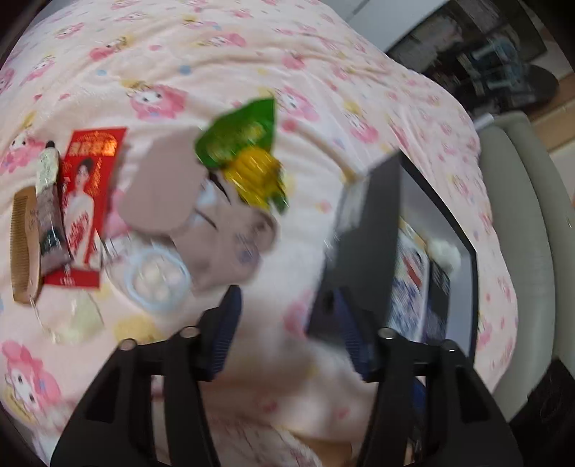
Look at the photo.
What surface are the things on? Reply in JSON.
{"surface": "white cloth with a pink floral pattern"}

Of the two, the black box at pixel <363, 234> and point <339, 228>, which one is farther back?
point <339, 228>

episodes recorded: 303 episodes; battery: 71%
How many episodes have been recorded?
303 episodes have been recorded.

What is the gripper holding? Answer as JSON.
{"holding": null}

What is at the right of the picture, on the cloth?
It is an open black box with some items inside.

